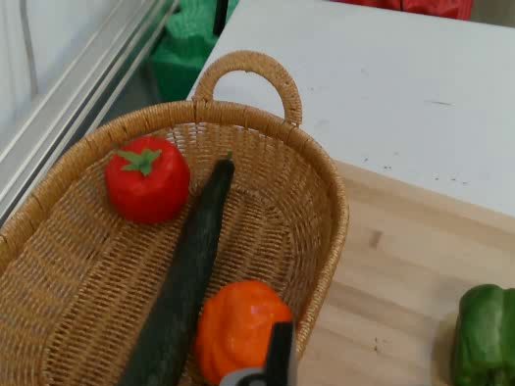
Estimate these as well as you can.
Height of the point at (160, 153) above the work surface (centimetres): 7.9
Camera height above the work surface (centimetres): 45.9
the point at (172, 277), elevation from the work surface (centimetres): 5.1
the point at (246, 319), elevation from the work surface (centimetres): 7.5
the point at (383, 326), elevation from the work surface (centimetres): 0.0
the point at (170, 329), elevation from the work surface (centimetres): 6.5
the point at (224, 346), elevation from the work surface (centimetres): 6.7
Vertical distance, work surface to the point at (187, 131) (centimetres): 5.4
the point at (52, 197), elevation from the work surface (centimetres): 6.3
